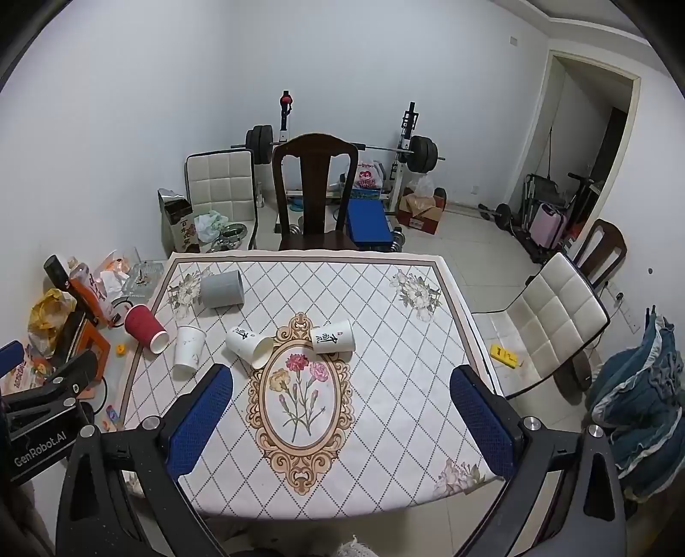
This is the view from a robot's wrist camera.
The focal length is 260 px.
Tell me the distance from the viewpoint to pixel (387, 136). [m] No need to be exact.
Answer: 2.1
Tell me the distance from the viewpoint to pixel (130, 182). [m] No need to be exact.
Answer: 0.7
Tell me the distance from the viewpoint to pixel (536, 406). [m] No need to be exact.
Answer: 1.2
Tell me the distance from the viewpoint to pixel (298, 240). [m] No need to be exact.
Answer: 1.4
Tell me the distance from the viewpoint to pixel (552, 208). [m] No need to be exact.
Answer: 2.0
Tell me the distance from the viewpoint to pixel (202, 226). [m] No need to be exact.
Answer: 1.2
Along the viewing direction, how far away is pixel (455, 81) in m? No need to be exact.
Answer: 1.6
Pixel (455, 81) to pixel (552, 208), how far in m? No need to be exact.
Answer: 1.6
